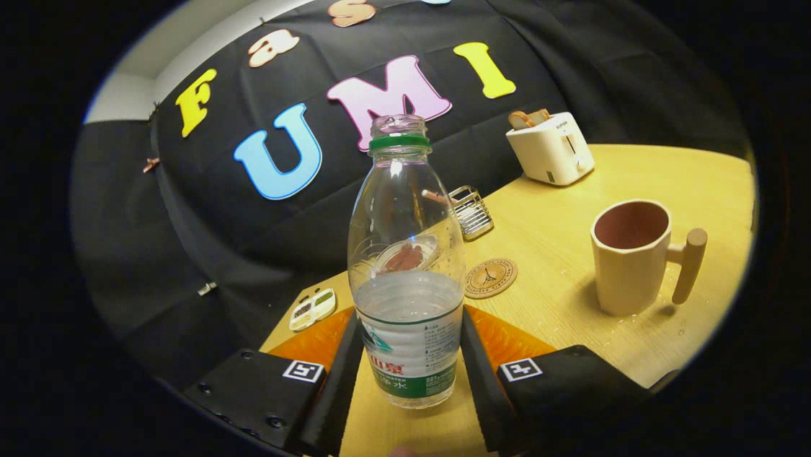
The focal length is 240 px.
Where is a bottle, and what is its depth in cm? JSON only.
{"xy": [404, 228], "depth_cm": 10.1}
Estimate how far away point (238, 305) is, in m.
0.714
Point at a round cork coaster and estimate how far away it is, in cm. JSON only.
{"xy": [491, 276], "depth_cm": 35.5}
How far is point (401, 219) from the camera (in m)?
0.101
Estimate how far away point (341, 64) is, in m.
0.650
